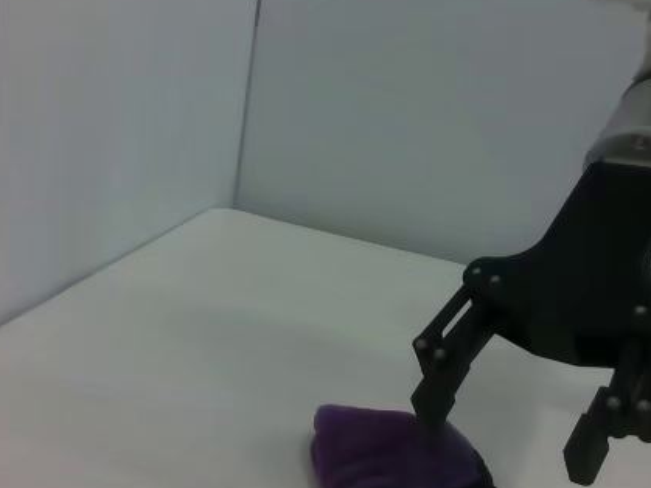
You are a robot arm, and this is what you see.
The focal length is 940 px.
[INFO] distance camera to pixel (78, 451): 520 mm.
[INFO] the rag located at (389, 470) to pixel (619, 355) straight line: 159 mm.
[INFO] the rag located at (389, 470) camera distance: 507 mm.
